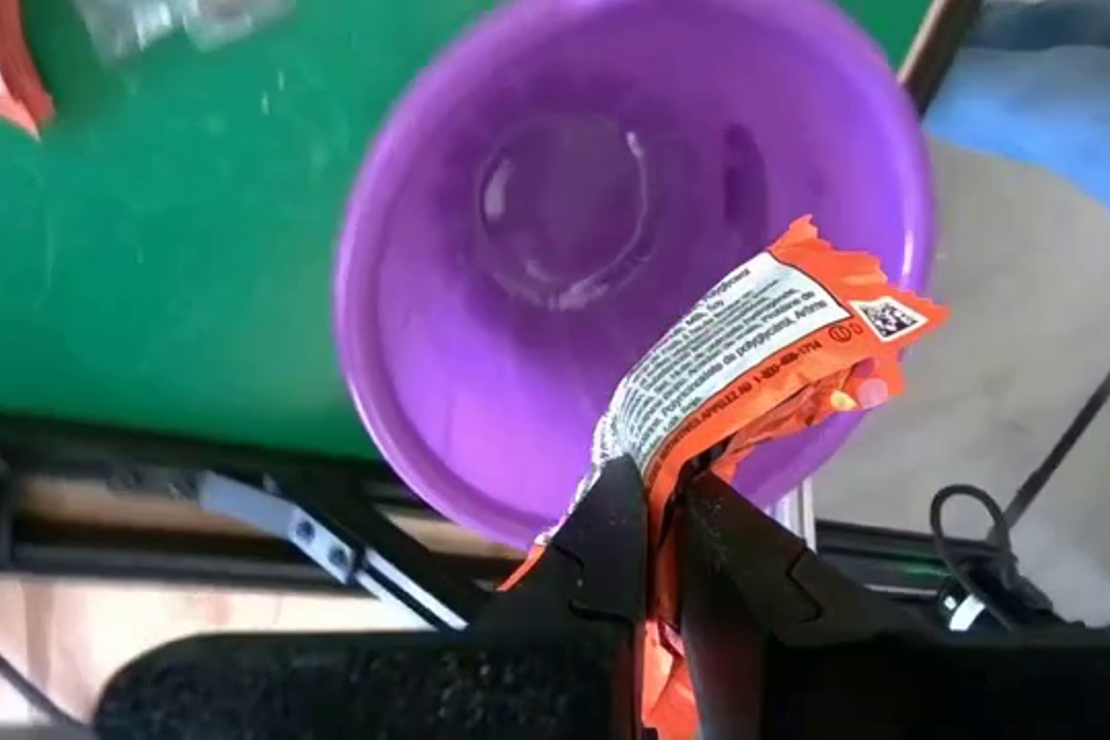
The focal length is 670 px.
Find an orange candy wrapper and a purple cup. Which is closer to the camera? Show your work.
Orange candy wrapper: at (778, 358), depth ≈ 9.0 cm
Purple cup: at (613, 142), depth ≈ 26.5 cm
Depths: 9.0 < 26.5
Closer to the camera: orange candy wrapper
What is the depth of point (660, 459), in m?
0.093
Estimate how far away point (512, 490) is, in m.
0.209
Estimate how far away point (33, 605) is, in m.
0.314
